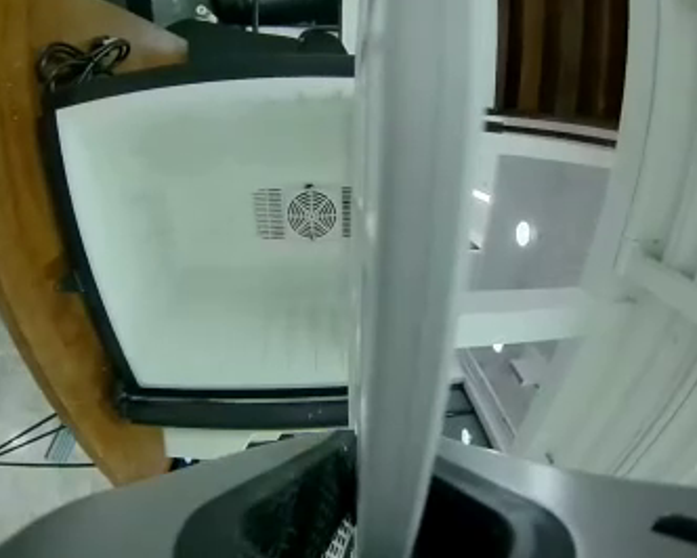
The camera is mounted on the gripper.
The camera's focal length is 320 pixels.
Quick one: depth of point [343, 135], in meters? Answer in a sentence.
The depth of point [343, 135] is 0.470m.
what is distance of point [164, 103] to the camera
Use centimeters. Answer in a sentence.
Measured from the camera, point [164, 103] is 27.4cm away.
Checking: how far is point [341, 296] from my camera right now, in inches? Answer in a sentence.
Point [341, 296] is at a depth of 23.5in.
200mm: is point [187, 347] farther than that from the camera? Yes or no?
yes
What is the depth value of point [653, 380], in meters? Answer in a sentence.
Seen from the camera, point [653, 380] lies at a depth of 1.348m.
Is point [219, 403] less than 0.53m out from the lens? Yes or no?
yes
